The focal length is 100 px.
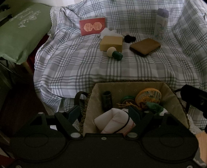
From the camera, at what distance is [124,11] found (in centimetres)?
41.9

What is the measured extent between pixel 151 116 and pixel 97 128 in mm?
156

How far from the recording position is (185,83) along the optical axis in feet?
0.80

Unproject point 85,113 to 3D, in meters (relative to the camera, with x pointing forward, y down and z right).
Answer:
(0.194, 0.062, -0.040)

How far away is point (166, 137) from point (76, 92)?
0.27 metres

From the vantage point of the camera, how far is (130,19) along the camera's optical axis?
1.465 ft

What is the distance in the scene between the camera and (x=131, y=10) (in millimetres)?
405

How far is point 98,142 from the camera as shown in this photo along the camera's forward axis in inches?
2.11

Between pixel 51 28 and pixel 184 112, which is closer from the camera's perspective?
pixel 184 112

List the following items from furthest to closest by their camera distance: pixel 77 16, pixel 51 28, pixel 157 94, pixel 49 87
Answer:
pixel 77 16 > pixel 51 28 > pixel 49 87 > pixel 157 94

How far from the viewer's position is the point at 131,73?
281 millimetres

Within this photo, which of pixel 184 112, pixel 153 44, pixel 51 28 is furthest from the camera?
pixel 51 28

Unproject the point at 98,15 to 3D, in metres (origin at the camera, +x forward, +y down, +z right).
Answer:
(0.464, -0.411, -0.037)

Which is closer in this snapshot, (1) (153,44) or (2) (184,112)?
(2) (184,112)

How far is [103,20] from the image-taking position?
43.2 cm

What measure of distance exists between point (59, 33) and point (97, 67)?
0.34 m

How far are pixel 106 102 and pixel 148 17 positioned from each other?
1.685 ft

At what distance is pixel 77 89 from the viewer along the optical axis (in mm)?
285

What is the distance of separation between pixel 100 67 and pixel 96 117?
6.12 inches

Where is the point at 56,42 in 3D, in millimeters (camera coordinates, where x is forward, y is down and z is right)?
(407, -207, -238)

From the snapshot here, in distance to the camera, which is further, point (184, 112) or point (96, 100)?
point (96, 100)

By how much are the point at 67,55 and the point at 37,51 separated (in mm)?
161

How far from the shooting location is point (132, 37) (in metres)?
0.40
